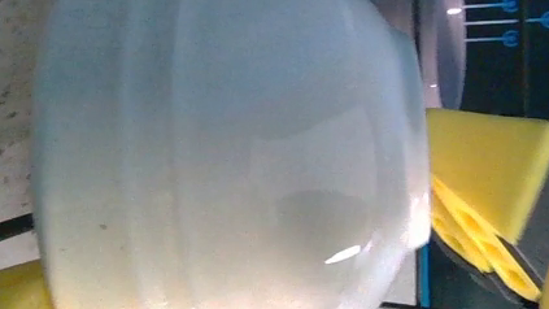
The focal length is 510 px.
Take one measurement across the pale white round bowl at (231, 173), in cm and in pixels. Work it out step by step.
True size ≈ 6.9 cm
Opposite edges: (33, 170), (426, 150)
Apparent size = √((426 - 33)² + (170 - 150)²) = 394 px
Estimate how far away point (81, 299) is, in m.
0.074
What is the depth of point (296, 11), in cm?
8.5
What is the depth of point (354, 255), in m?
0.089
